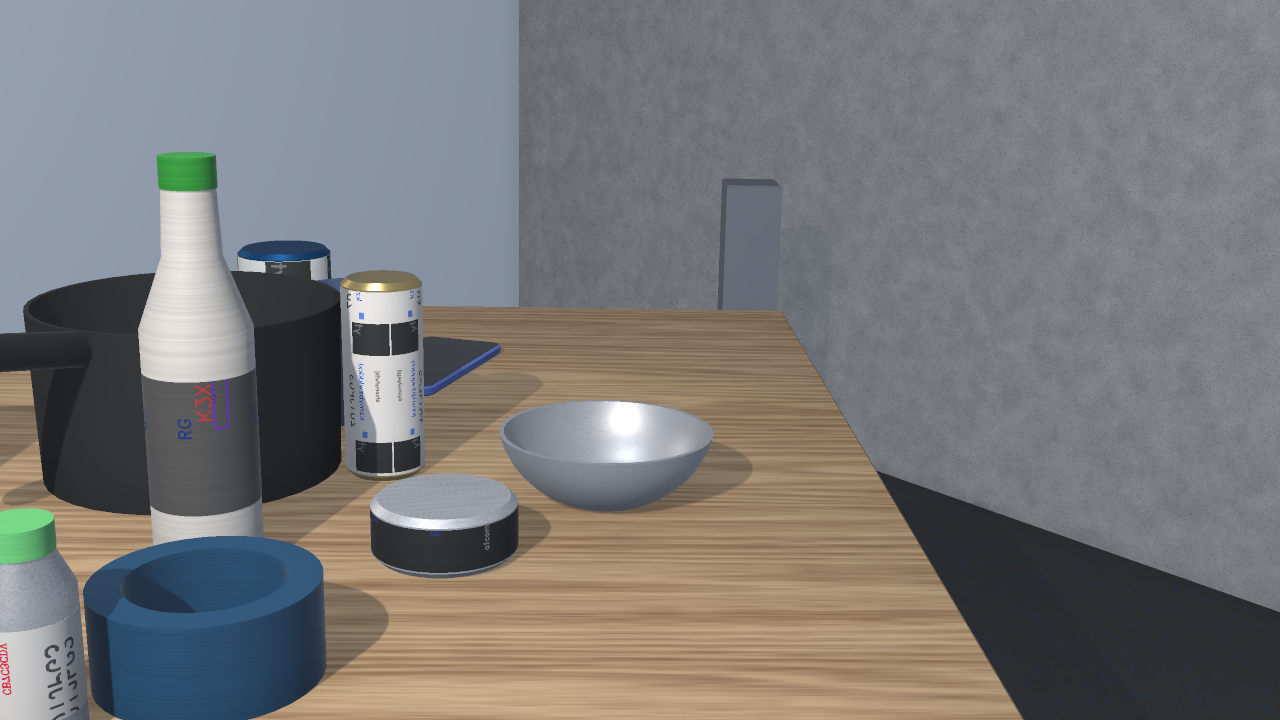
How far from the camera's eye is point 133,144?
404.8cm

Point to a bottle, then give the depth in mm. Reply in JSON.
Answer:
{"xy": [198, 369], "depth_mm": 748}

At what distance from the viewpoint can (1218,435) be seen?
304.2 centimetres

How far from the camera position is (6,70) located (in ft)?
12.44

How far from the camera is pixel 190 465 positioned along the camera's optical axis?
760mm

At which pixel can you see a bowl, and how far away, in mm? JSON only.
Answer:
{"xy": [605, 443], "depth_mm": 976}

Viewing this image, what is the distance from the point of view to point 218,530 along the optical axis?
77.3 centimetres

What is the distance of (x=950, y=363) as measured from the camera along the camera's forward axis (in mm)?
3575

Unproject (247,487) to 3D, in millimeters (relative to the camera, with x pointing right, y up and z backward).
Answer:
(-216, -70, -781)

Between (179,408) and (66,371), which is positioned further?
(66,371)

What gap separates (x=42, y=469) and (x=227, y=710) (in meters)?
0.37

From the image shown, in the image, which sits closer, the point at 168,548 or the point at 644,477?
the point at 168,548

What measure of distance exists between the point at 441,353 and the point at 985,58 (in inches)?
96.20

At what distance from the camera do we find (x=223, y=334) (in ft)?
2.46

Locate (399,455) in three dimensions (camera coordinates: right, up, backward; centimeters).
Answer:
(-15.9, -6.3, -94.1)

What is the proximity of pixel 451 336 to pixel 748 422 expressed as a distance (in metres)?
0.36

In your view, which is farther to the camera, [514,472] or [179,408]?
[514,472]

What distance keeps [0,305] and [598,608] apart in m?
3.61

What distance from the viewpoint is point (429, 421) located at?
107.7 cm
